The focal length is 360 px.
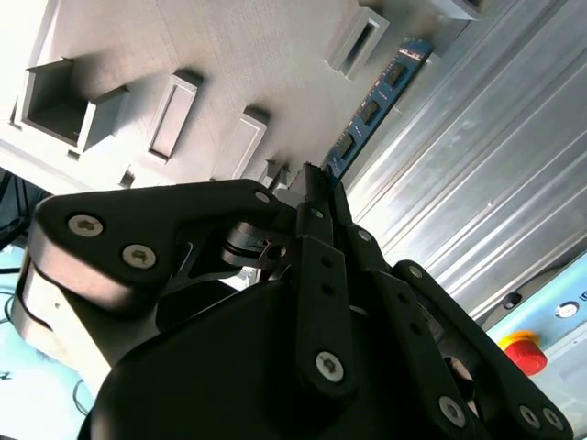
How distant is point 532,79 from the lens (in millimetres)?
228

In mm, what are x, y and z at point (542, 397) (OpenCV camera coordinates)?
(64, 46, 91)

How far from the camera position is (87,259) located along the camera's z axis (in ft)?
0.23

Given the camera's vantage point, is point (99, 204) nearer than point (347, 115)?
Yes

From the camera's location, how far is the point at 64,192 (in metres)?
0.27

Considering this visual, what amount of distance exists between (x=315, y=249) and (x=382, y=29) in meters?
0.14

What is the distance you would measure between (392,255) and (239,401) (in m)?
0.26

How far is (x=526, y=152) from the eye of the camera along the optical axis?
253 millimetres

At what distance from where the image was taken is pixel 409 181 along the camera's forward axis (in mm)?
264

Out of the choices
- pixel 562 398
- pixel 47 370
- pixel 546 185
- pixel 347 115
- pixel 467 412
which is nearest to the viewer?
pixel 467 412

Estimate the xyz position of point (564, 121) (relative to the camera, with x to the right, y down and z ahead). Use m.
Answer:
(0.184, -0.065, 0.242)

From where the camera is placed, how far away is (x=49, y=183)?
26.6 centimetres

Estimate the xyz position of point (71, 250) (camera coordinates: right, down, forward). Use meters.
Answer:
(-0.042, 0.006, 0.069)

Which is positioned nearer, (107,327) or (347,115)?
(107,327)

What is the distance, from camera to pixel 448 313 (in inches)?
4.27

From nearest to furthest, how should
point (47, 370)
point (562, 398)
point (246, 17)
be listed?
1. point (246, 17)
2. point (562, 398)
3. point (47, 370)

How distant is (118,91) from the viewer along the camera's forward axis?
220 mm

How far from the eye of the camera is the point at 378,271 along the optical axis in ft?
0.34

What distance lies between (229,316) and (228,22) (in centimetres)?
18.7

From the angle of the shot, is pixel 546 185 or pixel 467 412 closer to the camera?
pixel 467 412

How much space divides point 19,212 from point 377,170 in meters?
1.29

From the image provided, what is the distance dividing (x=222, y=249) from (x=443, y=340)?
7.1cm

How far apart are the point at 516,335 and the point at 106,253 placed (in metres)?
0.32
